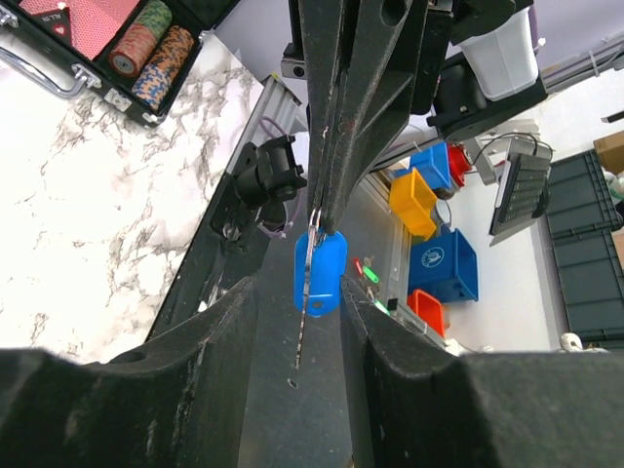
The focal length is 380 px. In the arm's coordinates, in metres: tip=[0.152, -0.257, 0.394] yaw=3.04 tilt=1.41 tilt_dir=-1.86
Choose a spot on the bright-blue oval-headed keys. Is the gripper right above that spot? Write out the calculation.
Bright-blue oval-headed keys: pixel (320, 272)
Going straight down, the gripper lands at: (32, 369)
Error right in the picture ≈ 0.014 m
Error up in the picture ≈ 0.009 m
Picture right, in the arm's axes = (cos(yaw), sin(yaw)) = (cos(3.04), sin(3.04)) = (-0.995, 0.101)
Picture up, in the arm's axes = (-sin(yaw), cos(yaw)) = (-0.101, -0.995)
Move = error right × picture right + error up × picture up = 0.014 × (-0.995, 0.101) + 0.009 × (-0.101, -0.995) = (-0.015, -0.008) m
Target = tip + move = (0.152, -0.257) + (-0.015, -0.008) = (0.137, -0.265) m
Distance to move = √((-0.015)² + (-0.008)²) = 0.017 m
Lined up (within 0.02 m)? 0.017 < 0.02, so yes
